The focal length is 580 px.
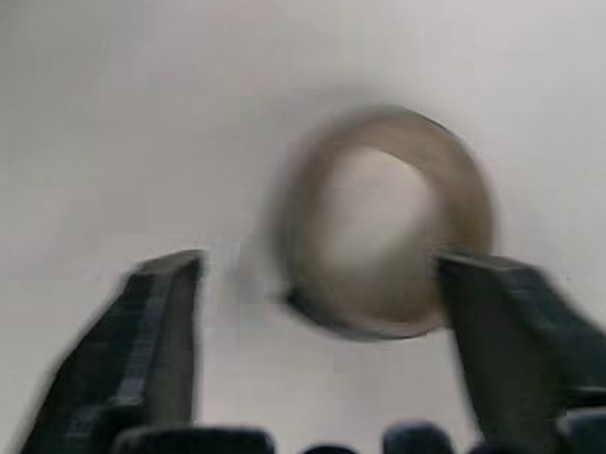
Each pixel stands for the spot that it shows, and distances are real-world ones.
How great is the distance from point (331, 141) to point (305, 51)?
0.023m

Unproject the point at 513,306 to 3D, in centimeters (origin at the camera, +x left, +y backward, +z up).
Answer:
(-3.0, -8.1, -1.1)

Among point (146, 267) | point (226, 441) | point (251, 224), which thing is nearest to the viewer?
point (226, 441)

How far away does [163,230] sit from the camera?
0.117 metres

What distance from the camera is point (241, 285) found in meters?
0.116

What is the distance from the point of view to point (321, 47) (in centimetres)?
14.0

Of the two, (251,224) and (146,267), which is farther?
(251,224)

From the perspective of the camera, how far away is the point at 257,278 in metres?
0.118

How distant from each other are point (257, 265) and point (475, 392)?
50mm

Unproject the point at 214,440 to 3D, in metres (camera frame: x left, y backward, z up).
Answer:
(0.009, -0.058, -0.022)

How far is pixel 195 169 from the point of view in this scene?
4.85 inches

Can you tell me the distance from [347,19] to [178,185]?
6.0cm

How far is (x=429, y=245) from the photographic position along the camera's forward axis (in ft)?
0.473

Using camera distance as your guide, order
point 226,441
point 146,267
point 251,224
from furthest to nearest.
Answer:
1. point 251,224
2. point 146,267
3. point 226,441

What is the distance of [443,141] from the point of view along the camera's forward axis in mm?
142

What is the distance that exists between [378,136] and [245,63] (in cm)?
3.5

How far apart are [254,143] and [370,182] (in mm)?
30

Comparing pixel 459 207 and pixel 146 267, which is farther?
pixel 459 207

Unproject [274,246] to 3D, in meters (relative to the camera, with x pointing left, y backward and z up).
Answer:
(0.006, -0.123, -0.004)

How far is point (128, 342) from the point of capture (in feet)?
0.232

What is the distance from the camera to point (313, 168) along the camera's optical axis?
0.132 m
